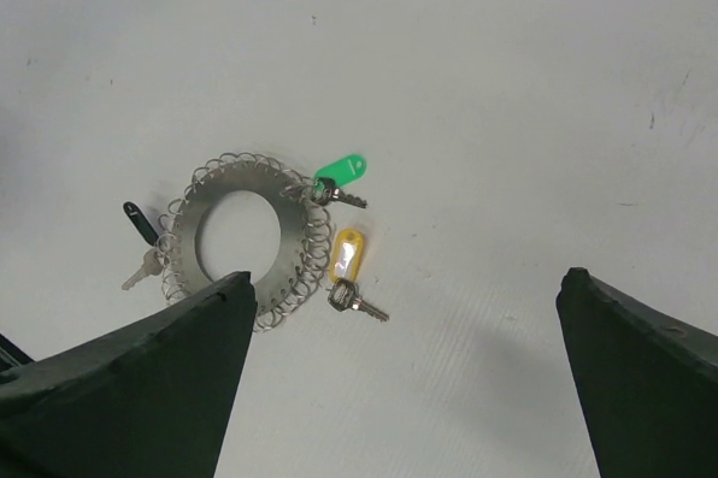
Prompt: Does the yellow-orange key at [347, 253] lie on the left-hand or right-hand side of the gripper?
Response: I'd say left.

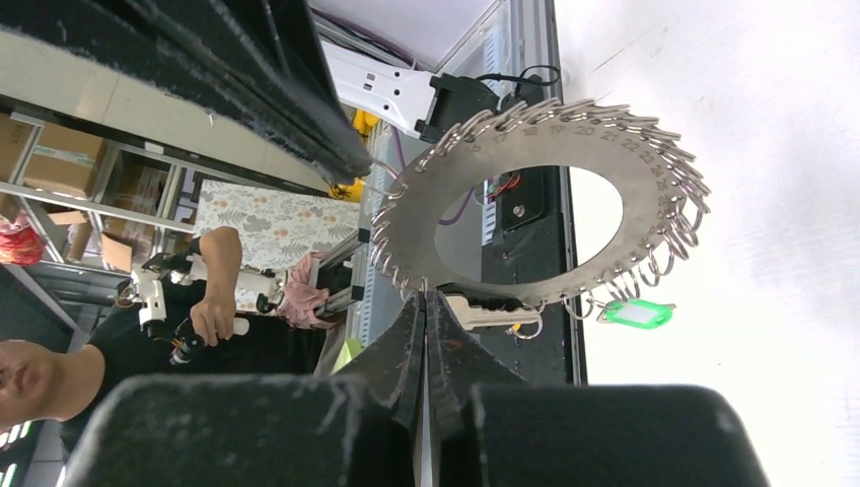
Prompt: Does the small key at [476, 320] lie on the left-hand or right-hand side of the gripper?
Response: I'd say right.

